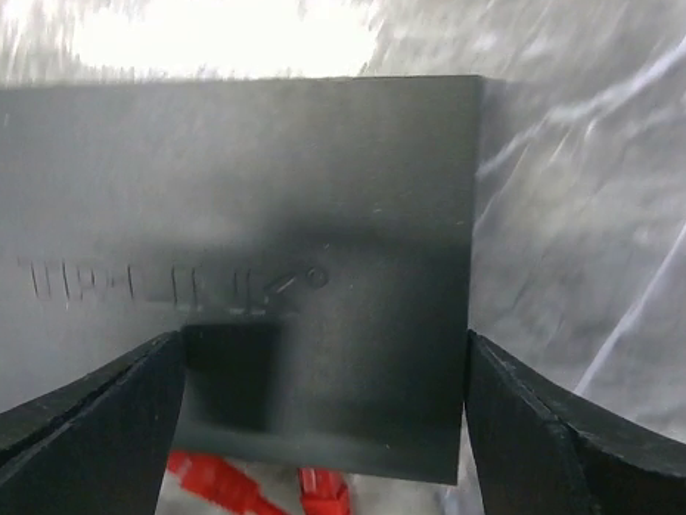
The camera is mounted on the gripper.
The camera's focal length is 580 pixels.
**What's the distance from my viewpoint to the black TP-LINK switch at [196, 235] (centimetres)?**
approx. 14.3 cm

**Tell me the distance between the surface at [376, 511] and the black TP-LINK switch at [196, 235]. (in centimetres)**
approx. 10.6 cm

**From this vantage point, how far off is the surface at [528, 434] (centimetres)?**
approx. 9.5 cm

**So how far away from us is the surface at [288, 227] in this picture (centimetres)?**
approx. 13.8 cm

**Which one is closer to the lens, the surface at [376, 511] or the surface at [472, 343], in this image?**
the surface at [472, 343]

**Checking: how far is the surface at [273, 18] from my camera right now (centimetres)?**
approx. 14.7 cm

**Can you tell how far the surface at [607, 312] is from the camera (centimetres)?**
approx. 15.0 cm

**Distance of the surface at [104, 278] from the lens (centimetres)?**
approx. 15.2 cm

